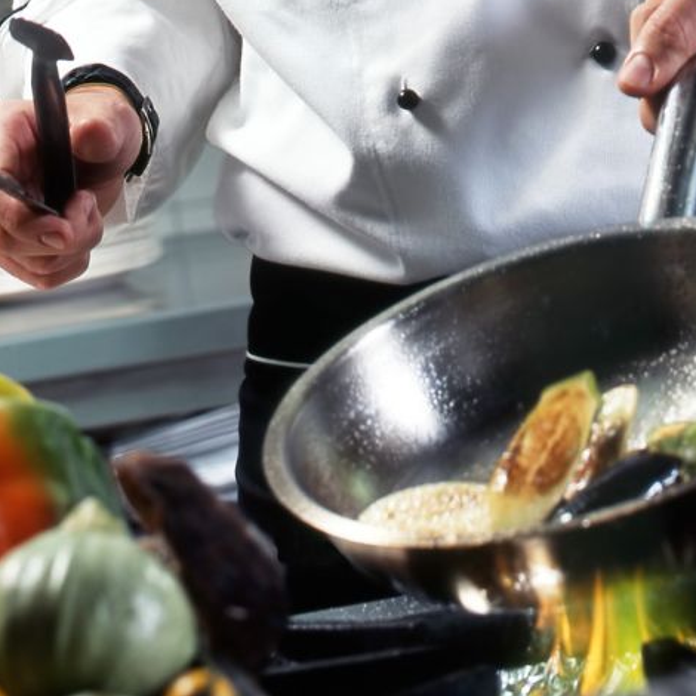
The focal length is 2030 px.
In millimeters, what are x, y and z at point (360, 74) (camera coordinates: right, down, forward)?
(8, -171, 1262)

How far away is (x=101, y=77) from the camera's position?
4.04 feet

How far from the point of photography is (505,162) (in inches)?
48.7

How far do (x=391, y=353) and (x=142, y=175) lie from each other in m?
0.40

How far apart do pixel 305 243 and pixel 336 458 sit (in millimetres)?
417

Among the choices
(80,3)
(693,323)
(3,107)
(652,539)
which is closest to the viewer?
(652,539)

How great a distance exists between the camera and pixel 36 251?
1.15 meters

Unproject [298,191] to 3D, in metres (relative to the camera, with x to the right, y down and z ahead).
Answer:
(-0.03, -0.10, 1.29)

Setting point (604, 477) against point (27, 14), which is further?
point (27, 14)

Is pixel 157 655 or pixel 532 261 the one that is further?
pixel 532 261

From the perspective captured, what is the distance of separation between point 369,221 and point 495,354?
334 millimetres

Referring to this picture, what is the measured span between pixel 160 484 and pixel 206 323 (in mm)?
1587

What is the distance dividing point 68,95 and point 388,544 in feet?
1.75

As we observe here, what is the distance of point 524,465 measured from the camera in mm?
831

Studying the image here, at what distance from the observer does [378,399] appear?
933 millimetres

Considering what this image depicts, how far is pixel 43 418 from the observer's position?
74 cm

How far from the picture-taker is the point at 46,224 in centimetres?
111

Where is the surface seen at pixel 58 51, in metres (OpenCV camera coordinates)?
(-0.13, -0.14, 0.92)

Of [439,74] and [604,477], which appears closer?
[604,477]

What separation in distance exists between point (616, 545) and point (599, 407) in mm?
130

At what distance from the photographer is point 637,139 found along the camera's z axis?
48.0 inches

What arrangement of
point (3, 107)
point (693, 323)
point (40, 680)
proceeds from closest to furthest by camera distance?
point (40, 680)
point (693, 323)
point (3, 107)

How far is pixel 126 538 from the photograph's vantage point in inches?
25.9
